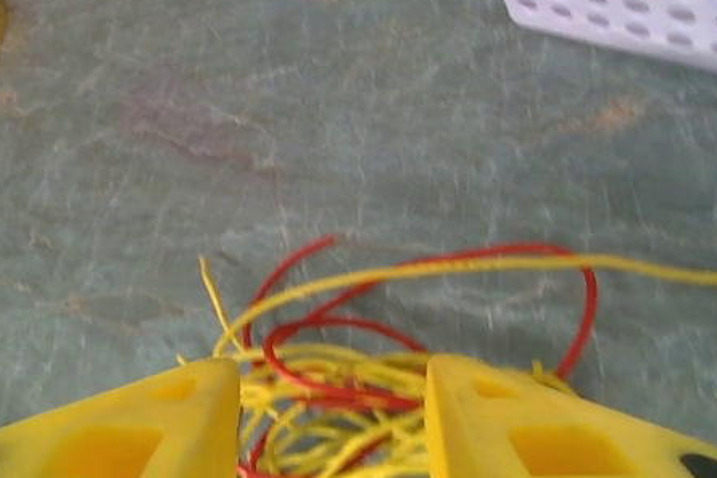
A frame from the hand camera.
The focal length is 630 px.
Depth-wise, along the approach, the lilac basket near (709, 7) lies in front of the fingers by 129 mm.
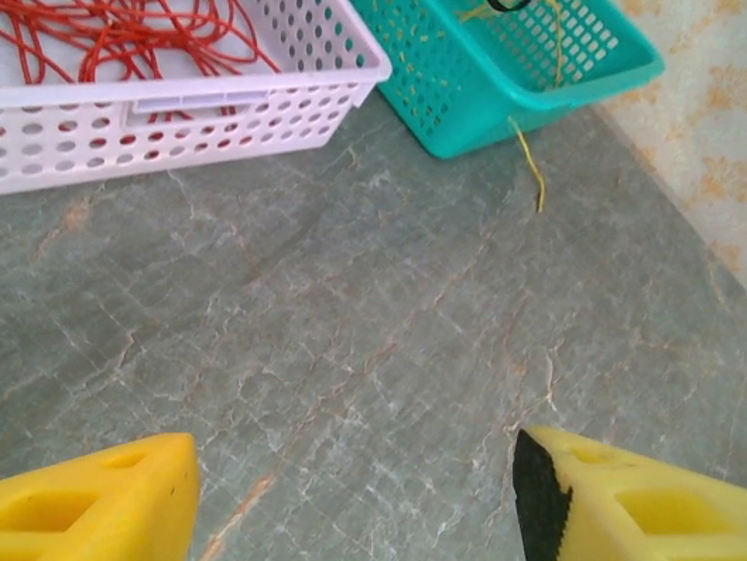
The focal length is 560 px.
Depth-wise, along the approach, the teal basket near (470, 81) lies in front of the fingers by 316 mm.
